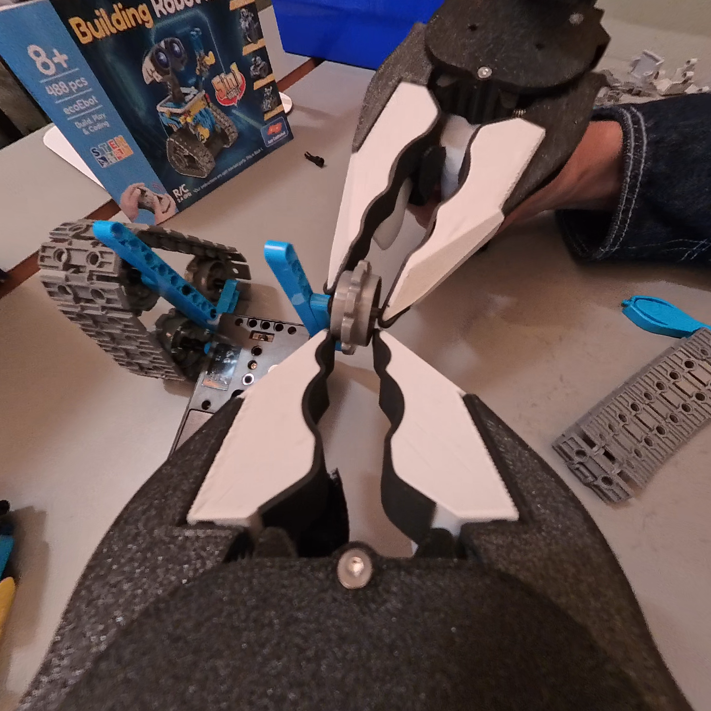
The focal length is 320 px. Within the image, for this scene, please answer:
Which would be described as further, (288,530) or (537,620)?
(288,530)

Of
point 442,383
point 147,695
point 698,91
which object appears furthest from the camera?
point 698,91

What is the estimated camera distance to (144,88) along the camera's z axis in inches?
9.20

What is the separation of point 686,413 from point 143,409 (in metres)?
0.321

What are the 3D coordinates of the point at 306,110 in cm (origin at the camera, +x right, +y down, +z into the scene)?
(-5.5, -27.8, 37.0)

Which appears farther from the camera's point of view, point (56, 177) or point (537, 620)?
point (56, 177)

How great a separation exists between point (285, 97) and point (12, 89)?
243.1cm

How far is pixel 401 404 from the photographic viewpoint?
9.3cm

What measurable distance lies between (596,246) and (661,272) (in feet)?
0.198

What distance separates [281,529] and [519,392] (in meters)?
0.184

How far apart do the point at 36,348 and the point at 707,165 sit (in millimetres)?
442

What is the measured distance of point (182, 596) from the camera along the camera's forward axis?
4.8 centimetres

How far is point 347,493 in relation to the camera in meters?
0.176

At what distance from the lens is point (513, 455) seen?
0.247 ft

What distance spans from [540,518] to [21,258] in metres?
0.380

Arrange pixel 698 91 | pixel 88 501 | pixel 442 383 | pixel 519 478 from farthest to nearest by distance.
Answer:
pixel 698 91
pixel 88 501
pixel 442 383
pixel 519 478

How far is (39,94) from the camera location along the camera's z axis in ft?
0.650

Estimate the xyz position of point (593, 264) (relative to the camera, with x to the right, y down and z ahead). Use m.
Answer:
(0.191, -0.073, 0.255)

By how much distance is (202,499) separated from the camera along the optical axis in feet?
0.215

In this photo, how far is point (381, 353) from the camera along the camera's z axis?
122mm

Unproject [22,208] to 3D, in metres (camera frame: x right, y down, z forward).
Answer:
(-0.295, -0.130, 0.291)

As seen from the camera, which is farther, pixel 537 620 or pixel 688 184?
pixel 688 184

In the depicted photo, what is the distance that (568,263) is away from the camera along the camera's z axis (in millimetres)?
256
